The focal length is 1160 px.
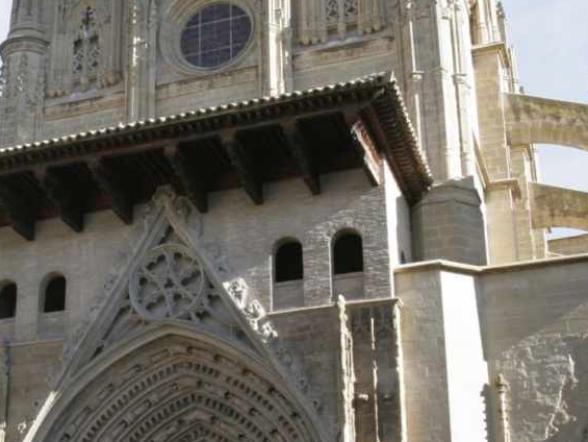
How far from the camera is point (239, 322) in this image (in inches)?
599

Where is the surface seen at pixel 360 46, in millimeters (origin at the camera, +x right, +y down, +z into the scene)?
(1076, -2889, 19981)

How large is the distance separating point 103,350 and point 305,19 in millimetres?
7767

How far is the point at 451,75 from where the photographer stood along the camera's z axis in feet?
61.4

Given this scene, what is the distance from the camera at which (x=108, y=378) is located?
15.6 meters

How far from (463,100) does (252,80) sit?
3.78 metres

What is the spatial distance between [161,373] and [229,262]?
1769mm

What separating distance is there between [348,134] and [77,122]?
287 inches

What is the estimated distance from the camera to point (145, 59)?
2081 centimetres

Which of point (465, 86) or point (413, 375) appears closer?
point (413, 375)

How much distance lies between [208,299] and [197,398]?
1.35 meters

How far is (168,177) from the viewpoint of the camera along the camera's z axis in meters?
16.3

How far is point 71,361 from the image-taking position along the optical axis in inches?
616

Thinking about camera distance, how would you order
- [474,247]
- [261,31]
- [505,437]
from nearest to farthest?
[505,437], [474,247], [261,31]

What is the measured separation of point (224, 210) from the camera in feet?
53.3

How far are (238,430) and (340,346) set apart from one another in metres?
1.93

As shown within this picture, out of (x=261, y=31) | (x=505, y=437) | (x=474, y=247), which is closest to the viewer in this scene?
(x=505, y=437)

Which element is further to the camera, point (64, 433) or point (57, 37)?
point (57, 37)

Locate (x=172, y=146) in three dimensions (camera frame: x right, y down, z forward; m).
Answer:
(-1.63, -0.99, 15.58)

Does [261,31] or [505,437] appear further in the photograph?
[261,31]

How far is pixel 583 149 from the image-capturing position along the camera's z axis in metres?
21.6

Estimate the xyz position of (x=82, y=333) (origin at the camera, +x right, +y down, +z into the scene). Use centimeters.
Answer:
(-289, 153, 1574)

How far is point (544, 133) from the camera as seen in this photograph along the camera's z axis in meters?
21.3
